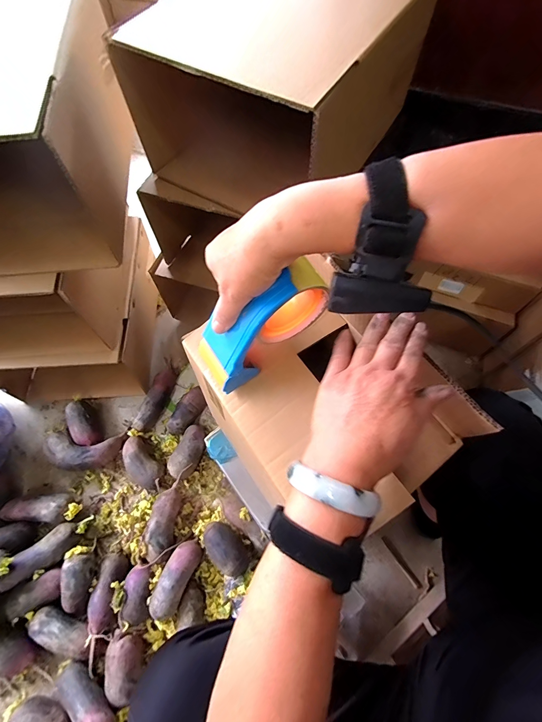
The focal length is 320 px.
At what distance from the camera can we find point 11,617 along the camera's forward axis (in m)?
0.586

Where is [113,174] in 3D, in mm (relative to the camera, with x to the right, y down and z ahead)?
(-246, -290, 498)

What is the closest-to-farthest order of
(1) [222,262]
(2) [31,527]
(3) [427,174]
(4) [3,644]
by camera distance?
(3) [427,174] < (1) [222,262] < (4) [3,644] < (2) [31,527]

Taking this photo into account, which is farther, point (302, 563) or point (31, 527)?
point (31, 527)

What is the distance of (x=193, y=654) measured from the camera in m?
0.315

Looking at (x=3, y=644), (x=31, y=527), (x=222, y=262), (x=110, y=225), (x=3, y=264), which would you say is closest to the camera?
(x=222, y=262)

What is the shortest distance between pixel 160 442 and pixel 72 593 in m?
0.310

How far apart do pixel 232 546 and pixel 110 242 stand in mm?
577

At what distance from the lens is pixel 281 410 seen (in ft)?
1.173

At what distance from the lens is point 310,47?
0.614 m

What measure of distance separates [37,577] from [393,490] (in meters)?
0.699

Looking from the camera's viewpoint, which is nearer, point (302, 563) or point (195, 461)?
point (302, 563)

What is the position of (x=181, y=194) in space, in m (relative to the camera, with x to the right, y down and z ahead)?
(-0.155, -0.290, 0.556)

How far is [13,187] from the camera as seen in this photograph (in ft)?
1.850

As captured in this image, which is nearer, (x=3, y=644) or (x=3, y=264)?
(x=3, y=264)

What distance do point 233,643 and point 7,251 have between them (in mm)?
627

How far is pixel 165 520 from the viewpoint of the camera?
652 mm

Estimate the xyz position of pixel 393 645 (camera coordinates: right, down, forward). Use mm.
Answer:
(225, 524, 589)

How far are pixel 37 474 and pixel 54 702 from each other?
416mm

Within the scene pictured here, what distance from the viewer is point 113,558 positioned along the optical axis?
62.7cm

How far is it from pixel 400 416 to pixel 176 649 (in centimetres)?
31.6

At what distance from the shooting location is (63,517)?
0.656 meters

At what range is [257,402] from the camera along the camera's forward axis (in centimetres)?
36.3
